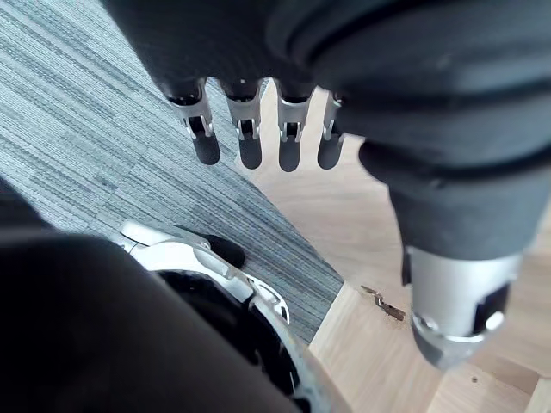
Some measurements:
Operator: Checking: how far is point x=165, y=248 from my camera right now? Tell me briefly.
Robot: In this image, the depth of point x=165, y=248 is roughly 11.1 centimetres.
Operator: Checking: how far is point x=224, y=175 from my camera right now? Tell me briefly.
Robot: In this image, the depth of point x=224, y=175 is roughly 63.1 centimetres.
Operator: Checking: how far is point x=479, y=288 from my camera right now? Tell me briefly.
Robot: In this image, the depth of point x=479, y=288 is roughly 4.8 centimetres.
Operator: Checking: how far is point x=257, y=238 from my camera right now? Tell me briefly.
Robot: In this image, the depth of point x=257, y=238 is roughly 64.9 centimetres.
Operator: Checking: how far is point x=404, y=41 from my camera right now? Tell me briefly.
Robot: In this image, the depth of point x=404, y=41 is roughly 3.5 centimetres.
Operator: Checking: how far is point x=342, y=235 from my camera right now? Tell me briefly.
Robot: In this image, the depth of point x=342, y=235 is roughly 40.6 centimetres.
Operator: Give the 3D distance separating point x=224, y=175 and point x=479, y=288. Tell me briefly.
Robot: Between point x=224, y=175 and point x=479, y=288, the distance is 61.8 centimetres.
